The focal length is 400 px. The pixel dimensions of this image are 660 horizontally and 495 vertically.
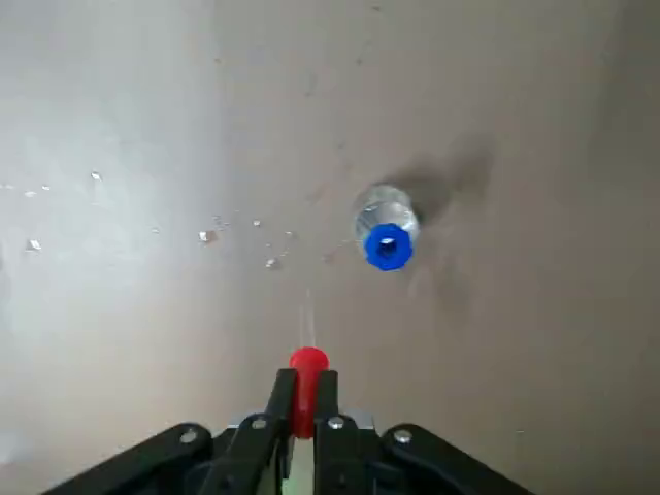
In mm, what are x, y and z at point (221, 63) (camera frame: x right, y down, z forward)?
(-97, -163, 349)

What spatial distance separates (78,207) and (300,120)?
0.809ft

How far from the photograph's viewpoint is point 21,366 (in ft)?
1.603

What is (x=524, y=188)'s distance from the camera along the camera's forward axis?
37.7 cm

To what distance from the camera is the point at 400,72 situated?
0.344m

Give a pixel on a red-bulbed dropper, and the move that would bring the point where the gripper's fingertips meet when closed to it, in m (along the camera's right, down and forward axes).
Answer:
[304,387], offset (-0.001, -0.006, -0.014)

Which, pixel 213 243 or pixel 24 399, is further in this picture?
pixel 24 399

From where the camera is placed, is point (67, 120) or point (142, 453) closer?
point (142, 453)

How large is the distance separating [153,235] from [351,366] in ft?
0.859

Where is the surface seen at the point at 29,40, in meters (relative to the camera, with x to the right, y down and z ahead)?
(-0.266, -0.184, 0.350)

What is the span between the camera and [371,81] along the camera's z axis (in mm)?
348

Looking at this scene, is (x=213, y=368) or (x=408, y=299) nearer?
(x=408, y=299)

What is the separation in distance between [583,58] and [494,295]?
231mm

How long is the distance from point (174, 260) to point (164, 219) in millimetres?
46

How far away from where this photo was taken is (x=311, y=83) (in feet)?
1.152

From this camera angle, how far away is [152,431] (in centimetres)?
51.8

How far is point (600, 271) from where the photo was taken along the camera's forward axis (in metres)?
0.405

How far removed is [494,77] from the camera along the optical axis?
1.123 feet
